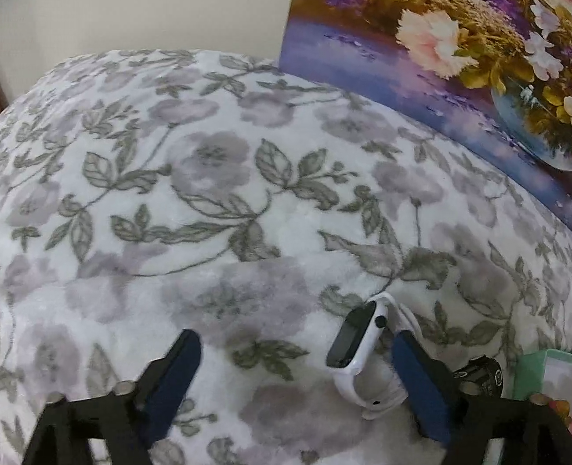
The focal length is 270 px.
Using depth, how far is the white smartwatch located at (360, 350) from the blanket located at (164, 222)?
Approximately 13.6 cm.
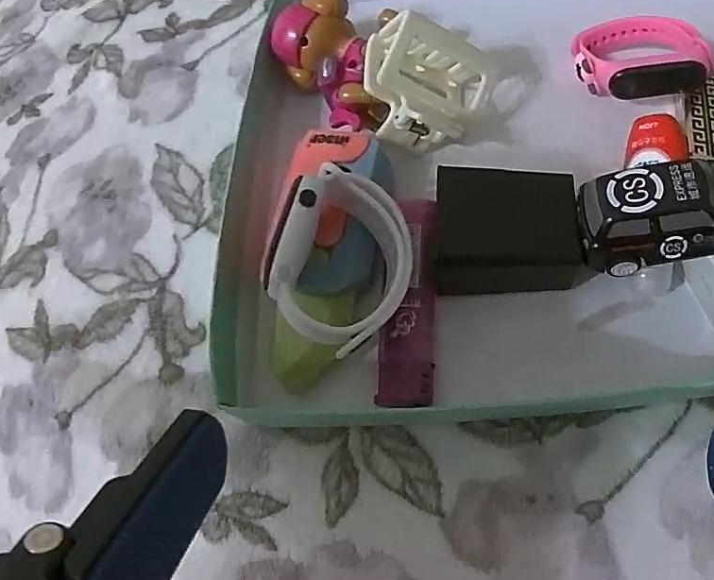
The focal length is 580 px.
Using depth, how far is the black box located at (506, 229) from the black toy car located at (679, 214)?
Approximately 5.9 cm.
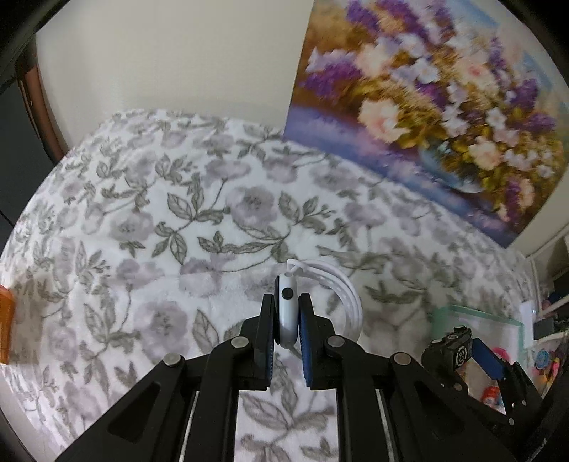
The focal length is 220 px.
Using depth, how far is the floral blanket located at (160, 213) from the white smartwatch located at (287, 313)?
Approximately 23.8 cm.
